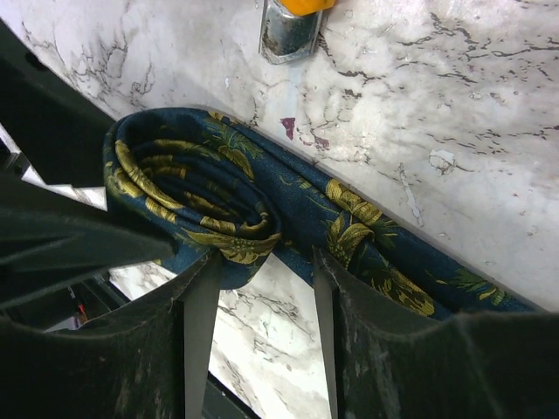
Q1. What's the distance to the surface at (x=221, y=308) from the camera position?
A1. About 0.225 m

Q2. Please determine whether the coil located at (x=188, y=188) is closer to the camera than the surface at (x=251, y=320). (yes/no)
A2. Yes

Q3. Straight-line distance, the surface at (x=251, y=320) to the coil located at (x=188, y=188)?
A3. About 0.097 m

